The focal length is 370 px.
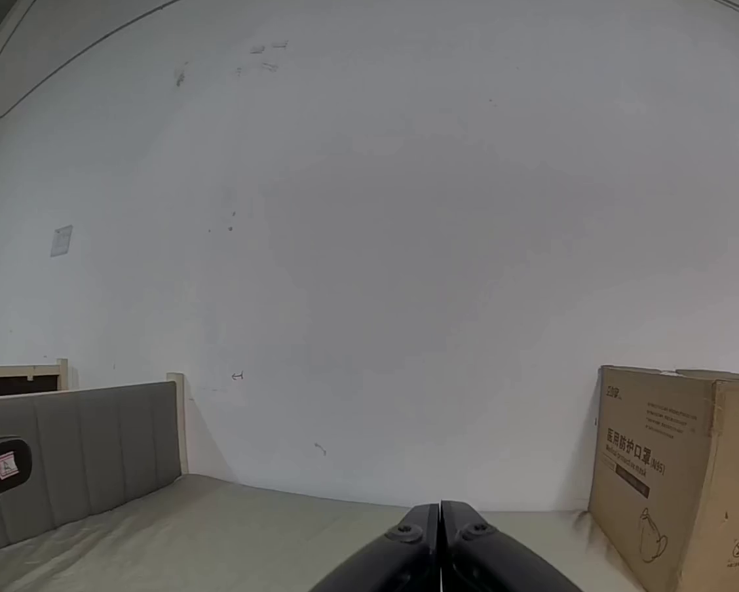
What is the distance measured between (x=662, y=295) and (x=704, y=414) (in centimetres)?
70.1

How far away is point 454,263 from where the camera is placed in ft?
3.854

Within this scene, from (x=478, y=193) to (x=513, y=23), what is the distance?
2.897 feet

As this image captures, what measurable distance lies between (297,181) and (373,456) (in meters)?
1.008

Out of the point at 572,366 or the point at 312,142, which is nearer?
the point at 572,366

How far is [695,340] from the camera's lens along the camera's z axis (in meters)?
0.931

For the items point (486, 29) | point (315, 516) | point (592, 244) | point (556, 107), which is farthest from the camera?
point (486, 29)

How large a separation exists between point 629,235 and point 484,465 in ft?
3.040

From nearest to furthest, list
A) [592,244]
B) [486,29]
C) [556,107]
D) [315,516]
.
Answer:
1. [315,516]
2. [592,244]
3. [556,107]
4. [486,29]

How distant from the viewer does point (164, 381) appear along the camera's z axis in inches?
49.15

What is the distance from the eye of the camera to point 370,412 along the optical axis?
3.843 ft

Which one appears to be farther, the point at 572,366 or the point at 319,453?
the point at 319,453

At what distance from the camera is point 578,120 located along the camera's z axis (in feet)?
3.741

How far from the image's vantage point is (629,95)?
1.102 metres

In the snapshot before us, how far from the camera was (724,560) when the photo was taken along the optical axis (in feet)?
1.144

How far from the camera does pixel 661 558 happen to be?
461mm

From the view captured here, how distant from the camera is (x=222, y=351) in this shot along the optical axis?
1.333 meters

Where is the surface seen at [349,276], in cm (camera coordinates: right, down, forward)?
(-6.8, -6.4, 125.2)

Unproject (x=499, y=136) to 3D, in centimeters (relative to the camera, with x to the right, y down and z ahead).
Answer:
(43.4, -58.2, 120.2)

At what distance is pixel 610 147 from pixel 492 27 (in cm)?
73.5

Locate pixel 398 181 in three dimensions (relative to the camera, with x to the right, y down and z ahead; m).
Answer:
(0.090, -0.398, 1.261)

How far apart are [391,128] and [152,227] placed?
1.098 meters

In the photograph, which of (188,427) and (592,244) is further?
(188,427)
